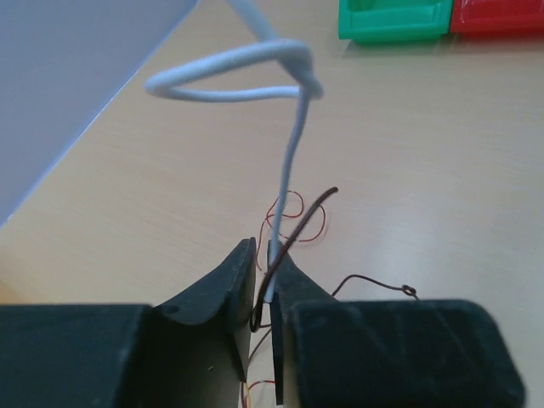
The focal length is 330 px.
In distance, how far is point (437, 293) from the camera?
24.3 cm

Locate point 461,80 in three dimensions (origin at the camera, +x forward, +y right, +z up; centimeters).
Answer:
(34.0, 19.4, 13.3)

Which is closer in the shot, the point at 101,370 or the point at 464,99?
the point at 101,370

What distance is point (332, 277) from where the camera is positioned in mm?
275

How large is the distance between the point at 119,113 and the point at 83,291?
0.972 ft

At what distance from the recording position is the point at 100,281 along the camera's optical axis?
0.354 meters

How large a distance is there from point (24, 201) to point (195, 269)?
33.6cm

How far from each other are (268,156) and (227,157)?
0.052m

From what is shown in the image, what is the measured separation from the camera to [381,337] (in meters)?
0.032

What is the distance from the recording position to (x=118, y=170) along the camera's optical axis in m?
0.446

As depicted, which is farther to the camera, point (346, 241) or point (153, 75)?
point (153, 75)

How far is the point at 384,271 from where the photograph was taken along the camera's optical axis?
0.264 meters

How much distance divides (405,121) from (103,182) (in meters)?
0.382

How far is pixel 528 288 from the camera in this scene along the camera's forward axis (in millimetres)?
227

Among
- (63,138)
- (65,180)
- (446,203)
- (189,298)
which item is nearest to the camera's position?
(189,298)

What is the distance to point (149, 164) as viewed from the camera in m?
0.432

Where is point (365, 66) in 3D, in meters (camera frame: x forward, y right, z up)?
(0.397, 0.110, 0.170)
